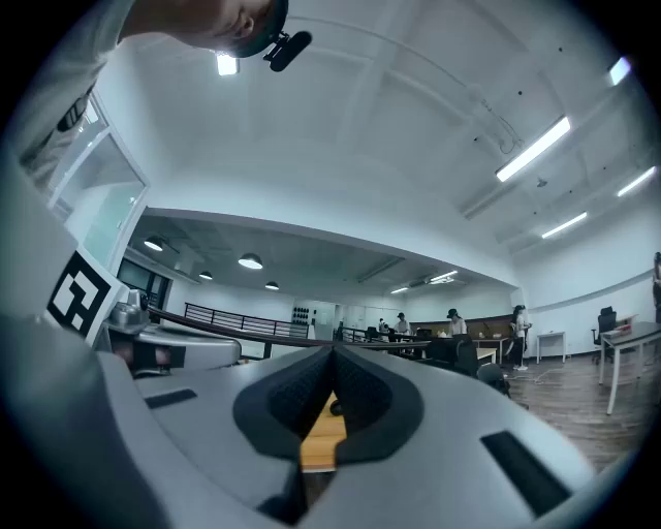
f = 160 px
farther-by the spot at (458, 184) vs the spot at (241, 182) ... 0.52 m
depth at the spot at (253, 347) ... 5.17 m
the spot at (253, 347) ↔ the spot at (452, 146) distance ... 7.69 m
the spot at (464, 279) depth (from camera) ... 3.98 m
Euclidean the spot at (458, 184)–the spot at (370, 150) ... 1.73 m
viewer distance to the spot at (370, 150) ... 2.07 m
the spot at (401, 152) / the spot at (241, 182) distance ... 2.38 m
